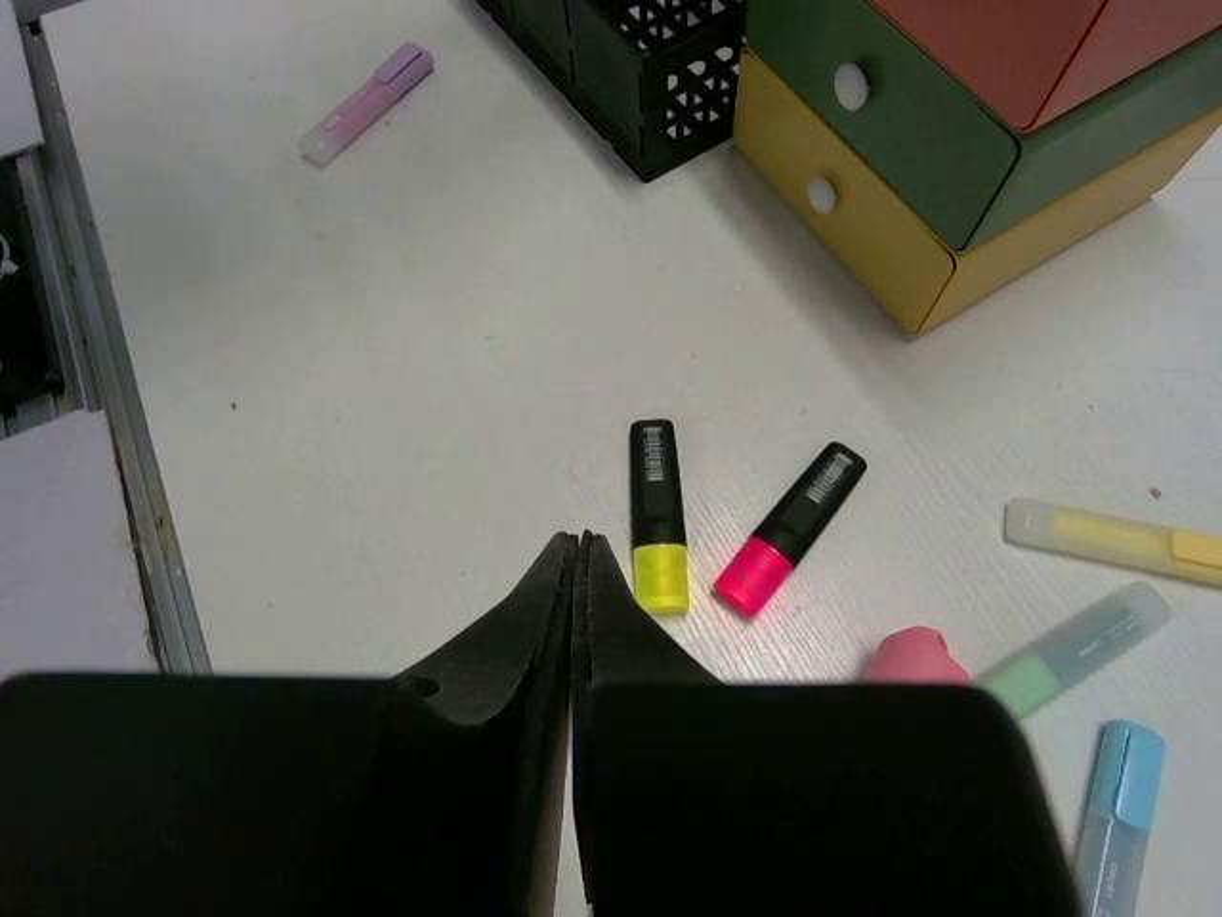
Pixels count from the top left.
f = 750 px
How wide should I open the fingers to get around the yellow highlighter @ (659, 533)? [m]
0.025
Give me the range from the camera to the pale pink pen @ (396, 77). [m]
0.524
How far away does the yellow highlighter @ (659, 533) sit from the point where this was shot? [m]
0.379
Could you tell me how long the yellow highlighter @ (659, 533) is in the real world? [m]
0.105
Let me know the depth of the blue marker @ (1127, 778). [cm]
32.5
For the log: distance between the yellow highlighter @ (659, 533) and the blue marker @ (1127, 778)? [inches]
9.2
